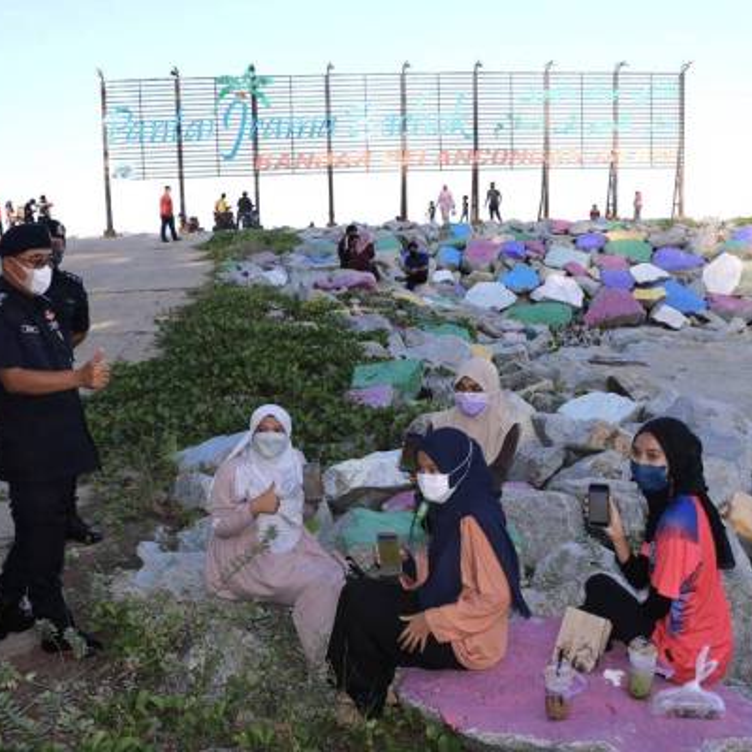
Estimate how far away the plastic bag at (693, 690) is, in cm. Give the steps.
Opposite edges: (653, 704), (725, 704)
Physical size ≈ 25.4 cm
Size in the image = 725 - 653 = 72 px
Focal length ≈ 1030 px
Depth = focal length * physical size / size in the image = 1030 * 25.4 / 72 = 363.4 cm
